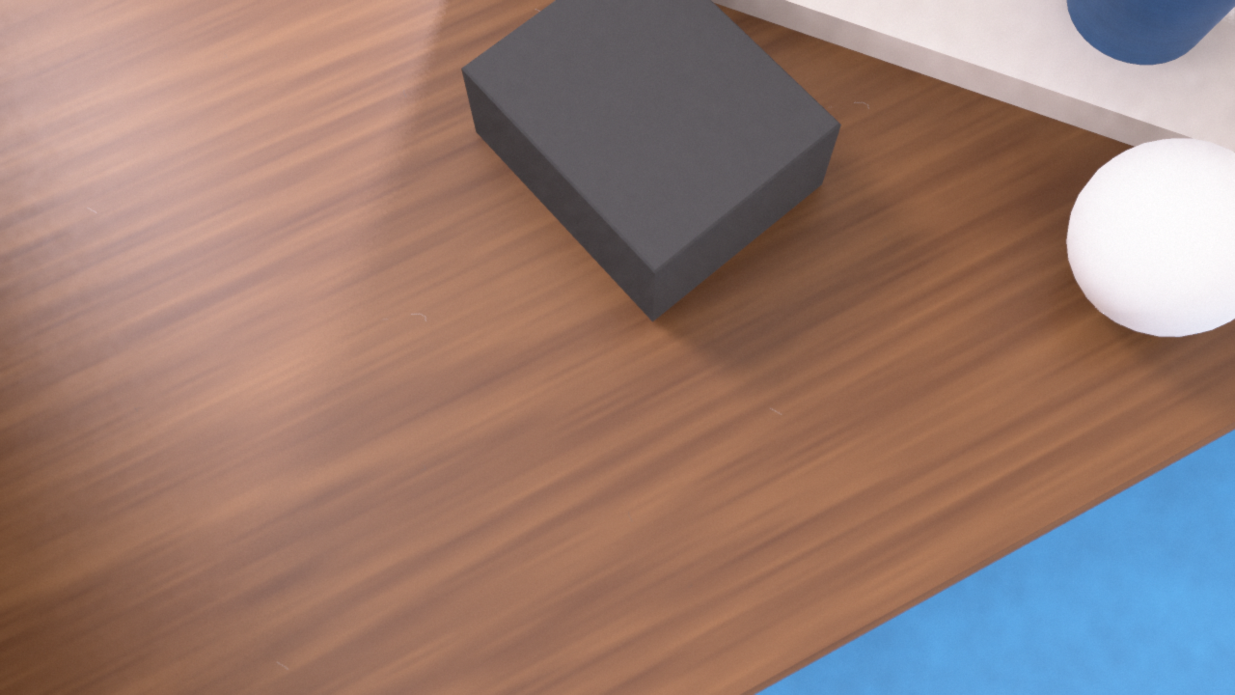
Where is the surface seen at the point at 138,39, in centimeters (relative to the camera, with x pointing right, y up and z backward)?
(-18.9, 12.2, -48.8)

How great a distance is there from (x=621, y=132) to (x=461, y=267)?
0.081 metres

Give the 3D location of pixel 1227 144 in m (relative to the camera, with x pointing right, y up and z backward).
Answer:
(0.222, 0.074, -0.450)

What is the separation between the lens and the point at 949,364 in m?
0.440

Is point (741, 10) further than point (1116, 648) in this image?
No

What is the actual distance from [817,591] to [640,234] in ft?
0.436

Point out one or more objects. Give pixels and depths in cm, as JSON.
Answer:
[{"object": "box", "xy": [650, 134], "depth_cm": 42.0}]

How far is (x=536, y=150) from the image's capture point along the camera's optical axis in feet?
1.379

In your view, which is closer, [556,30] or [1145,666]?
[556,30]

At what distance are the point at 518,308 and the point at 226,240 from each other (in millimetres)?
112

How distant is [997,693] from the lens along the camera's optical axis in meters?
0.988

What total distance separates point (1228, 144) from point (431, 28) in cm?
30.3

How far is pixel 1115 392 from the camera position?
0.436 m

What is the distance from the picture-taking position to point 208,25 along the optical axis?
19.28 inches

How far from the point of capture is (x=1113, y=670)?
99.3cm

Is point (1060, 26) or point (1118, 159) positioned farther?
point (1060, 26)

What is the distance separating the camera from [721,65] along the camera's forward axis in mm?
429

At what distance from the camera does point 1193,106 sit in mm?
455
